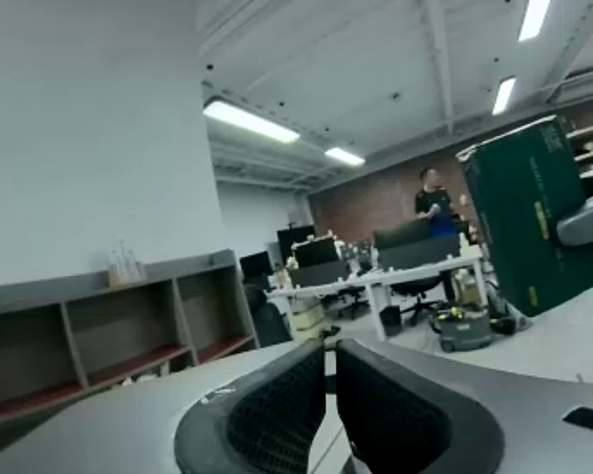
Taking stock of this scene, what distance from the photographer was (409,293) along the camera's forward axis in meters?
3.141

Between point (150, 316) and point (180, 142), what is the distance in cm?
69.9

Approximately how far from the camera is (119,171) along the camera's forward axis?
0.798 m

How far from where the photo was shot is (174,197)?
0.971 m

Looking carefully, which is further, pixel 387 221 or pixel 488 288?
pixel 387 221

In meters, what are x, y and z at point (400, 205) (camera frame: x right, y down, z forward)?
(2.107, -0.615, 4.972)

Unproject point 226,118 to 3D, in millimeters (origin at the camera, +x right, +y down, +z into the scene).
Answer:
(-615, -1009, 2078)

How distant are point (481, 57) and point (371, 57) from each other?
155.9 centimetres

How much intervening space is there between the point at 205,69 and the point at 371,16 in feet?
4.756

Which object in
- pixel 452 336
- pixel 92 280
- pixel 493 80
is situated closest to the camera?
pixel 92 280

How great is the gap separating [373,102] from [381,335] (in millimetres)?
3035

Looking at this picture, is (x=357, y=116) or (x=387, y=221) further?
(x=387, y=221)

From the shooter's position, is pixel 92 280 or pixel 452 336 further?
pixel 452 336

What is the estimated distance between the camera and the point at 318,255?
321.0cm

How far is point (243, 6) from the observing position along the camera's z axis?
139.7cm

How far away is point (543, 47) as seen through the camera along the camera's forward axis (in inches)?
77.72

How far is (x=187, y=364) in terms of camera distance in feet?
2.574

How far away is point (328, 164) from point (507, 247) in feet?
16.710

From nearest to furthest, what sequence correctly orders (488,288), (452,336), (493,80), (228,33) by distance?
(228,33)
(452,336)
(488,288)
(493,80)

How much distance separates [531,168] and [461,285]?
8.865 feet

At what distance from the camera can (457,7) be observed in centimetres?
153.8

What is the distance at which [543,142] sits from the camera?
0.149 m

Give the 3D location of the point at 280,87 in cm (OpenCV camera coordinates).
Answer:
(-19.6, -156.3, 246.9)
